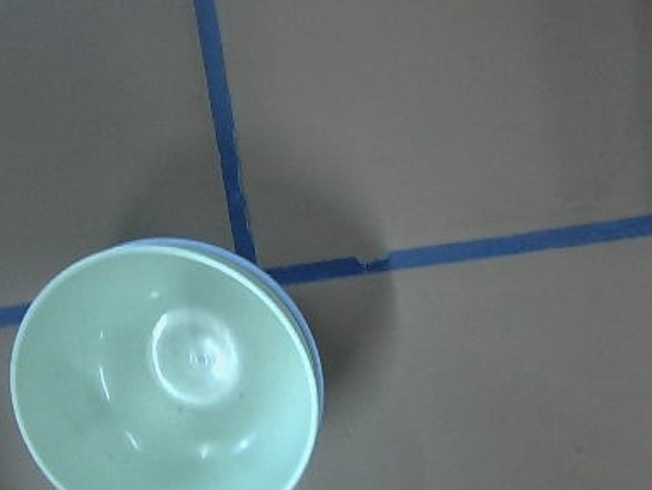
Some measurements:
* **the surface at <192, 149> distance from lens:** 15.5 in
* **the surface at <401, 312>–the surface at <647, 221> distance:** 5.0 in
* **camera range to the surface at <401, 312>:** 15.5 in
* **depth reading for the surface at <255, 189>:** 15.5 in
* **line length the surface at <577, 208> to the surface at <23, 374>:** 10.6 in
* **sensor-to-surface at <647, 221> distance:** 14.8 in
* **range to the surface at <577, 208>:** 14.9 in
